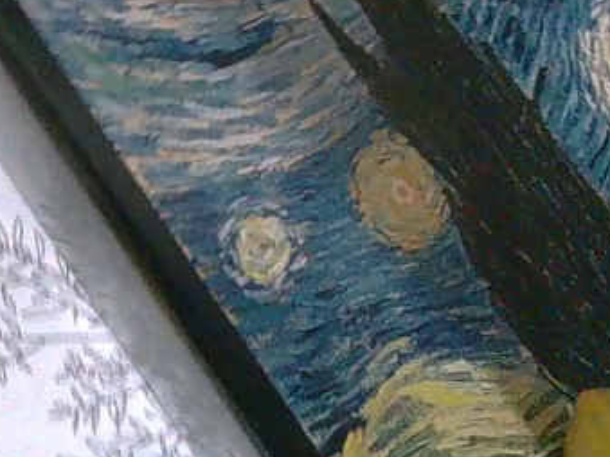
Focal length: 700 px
Q1. What's the distance from my viewpoint to point (227,452)? Answer in m. Round it.
A1. 0.17

Q2. Along the viewing direction, how far away is point (63,331)? Answer in m. Round it.
A2. 0.16

Q3. how far away is point (56,349) from the camera in this shot
Answer in m. Round it.
A3. 0.16

Q4. From where this photo was taken, how far away is point (0,277)? Answer in m. Round it.
A4. 0.15

Q5. is point (143,402) further away than 0.32 m from cam
Return a boolean.
A5. False

Q6. Is point (71,358) out past 0.2 m from the camera? Return a boolean.
A6. False

Q7. How far is point (27,263) from me, looking through this camera? Answer in m. Round it.
A7. 0.15

